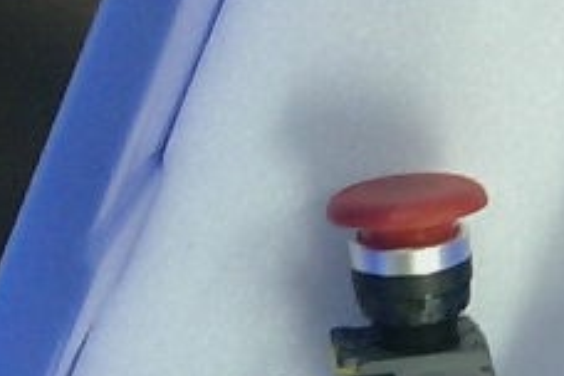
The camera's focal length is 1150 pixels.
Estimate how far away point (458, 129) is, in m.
0.296
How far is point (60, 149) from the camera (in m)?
0.183
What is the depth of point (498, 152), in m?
0.298
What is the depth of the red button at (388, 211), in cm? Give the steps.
Actual span ≈ 3.5 cm
Edge pixels: (327, 211), (476, 211)
Span in the image = 476 − 327 = 149 px
Distance from the camera = focal length × actual span / span in the image = 1150 × 3.5 / 149 = 27.0 cm
